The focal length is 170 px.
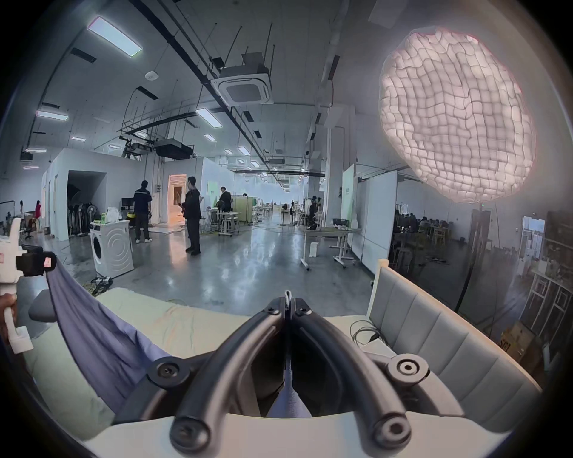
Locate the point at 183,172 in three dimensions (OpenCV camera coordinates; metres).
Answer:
(-4.506, -2.493, 6.286)

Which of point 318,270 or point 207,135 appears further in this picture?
point 207,135

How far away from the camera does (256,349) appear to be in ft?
0.197

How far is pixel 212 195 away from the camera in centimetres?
694.1

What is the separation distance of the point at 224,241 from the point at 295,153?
16.475 ft

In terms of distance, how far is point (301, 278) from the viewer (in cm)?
264.4

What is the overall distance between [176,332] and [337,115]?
4.837 m

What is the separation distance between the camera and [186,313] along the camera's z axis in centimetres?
85.7

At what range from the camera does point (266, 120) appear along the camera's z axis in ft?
20.207

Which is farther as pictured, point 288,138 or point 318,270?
point 288,138

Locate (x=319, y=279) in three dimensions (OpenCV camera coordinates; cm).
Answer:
(53.2, 81.4, 262.8)

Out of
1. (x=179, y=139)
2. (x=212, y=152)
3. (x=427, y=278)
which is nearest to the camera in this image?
(x=427, y=278)

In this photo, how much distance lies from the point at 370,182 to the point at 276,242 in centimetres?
299.7

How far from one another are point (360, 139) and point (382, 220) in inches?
192.91

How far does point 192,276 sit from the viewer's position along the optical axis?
2.344 metres

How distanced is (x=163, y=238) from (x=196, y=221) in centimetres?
203.0

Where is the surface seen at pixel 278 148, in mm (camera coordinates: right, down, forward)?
(-347, -3728, 7333)

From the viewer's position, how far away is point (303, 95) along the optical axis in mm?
4531

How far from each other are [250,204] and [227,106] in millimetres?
3769

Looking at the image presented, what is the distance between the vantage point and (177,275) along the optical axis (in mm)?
2306

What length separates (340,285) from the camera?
2413 millimetres

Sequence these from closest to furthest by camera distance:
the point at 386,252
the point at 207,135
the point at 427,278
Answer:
the point at 386,252, the point at 427,278, the point at 207,135

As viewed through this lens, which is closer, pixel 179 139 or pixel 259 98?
pixel 259 98
